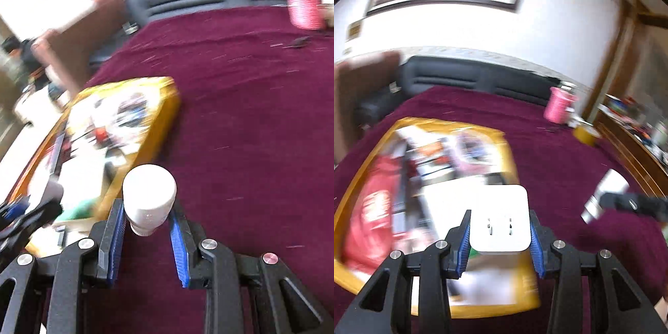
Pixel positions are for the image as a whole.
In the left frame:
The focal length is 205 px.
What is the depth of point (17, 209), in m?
0.156
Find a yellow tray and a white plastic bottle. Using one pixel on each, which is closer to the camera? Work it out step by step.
Yellow tray: pixel (164, 111), depth ~ 30.0 cm
White plastic bottle: pixel (149, 195), depth ~ 9.4 cm
Comparison: 9.4 < 30.0
Answer: white plastic bottle
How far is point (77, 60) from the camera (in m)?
1.341
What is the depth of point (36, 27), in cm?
227.9
